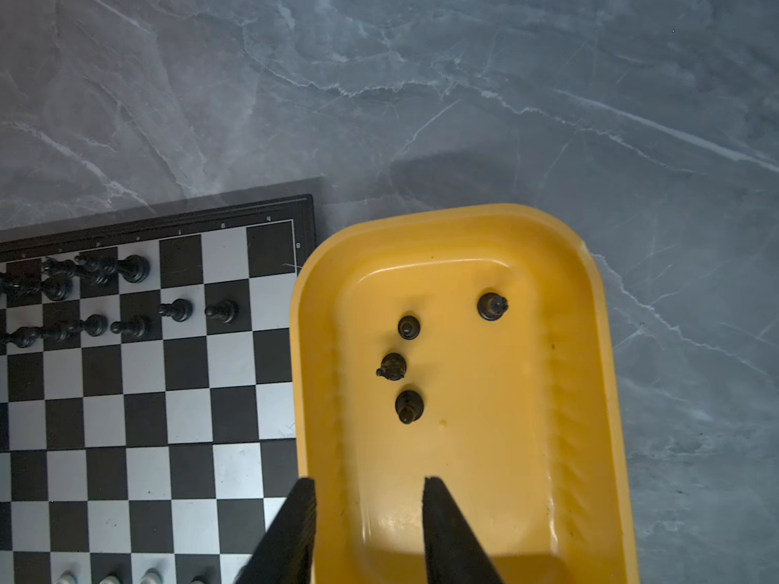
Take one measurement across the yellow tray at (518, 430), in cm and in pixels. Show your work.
Real size ~ 16.2 cm
Opposite edges: (296, 430), (617, 405)
Apparent size = sqrt((617 - 296)**2 + (430 - 405)**2) = 322 px
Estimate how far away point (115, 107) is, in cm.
29.9
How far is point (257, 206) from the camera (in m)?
0.249
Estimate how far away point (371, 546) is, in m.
0.241
